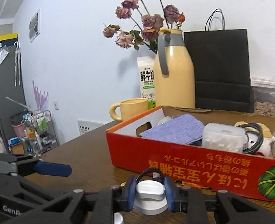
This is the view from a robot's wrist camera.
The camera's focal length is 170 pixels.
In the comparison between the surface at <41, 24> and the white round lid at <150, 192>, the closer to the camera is the white round lid at <150, 192>.
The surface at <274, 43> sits 463 mm from the camera.
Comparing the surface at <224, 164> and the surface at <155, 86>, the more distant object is the surface at <155, 86>.
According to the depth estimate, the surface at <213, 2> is 570 mm from the camera.
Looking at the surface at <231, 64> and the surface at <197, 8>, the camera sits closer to the surface at <231, 64>.
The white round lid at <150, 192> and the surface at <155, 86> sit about 485 mm from each other.
